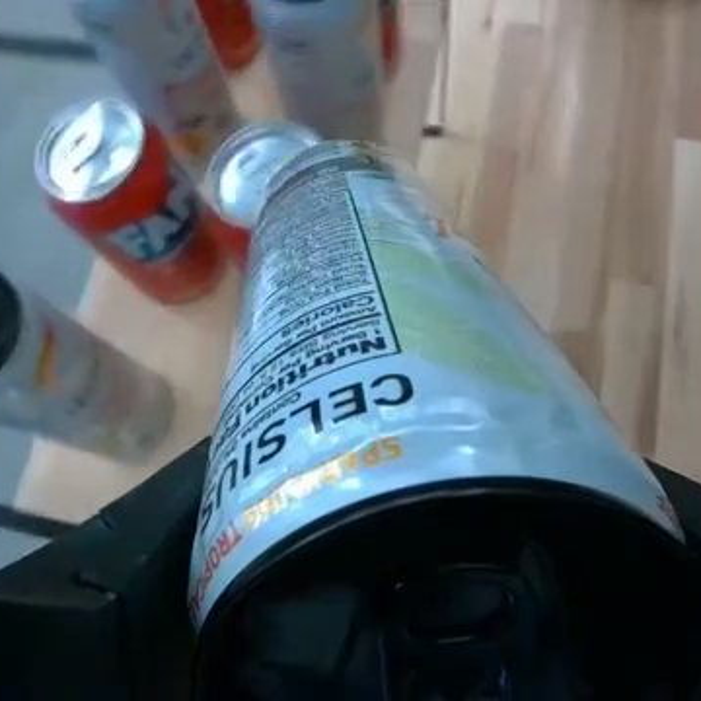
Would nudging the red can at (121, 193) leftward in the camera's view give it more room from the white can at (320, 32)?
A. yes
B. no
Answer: A
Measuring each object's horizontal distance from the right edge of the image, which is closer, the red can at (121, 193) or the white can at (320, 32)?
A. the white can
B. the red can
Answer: A
